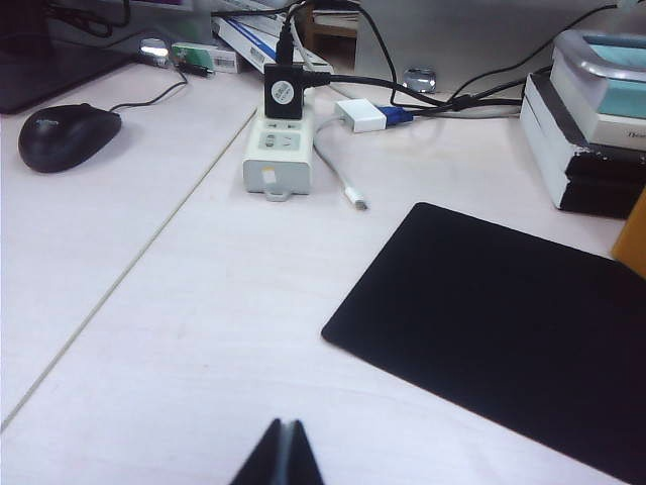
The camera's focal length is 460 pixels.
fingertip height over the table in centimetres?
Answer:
12.2 centimeters
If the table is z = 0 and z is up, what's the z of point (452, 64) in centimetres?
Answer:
3.6 centimeters
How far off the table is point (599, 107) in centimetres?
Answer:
7.6 centimeters
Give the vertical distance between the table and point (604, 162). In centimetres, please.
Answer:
4.3 centimeters
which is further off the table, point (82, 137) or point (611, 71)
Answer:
point (611, 71)
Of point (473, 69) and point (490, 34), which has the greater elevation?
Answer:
point (490, 34)
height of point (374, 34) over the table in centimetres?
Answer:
6.3 centimeters
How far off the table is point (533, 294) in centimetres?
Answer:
0.0 centimeters
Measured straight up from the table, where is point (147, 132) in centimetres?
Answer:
0.0 centimeters
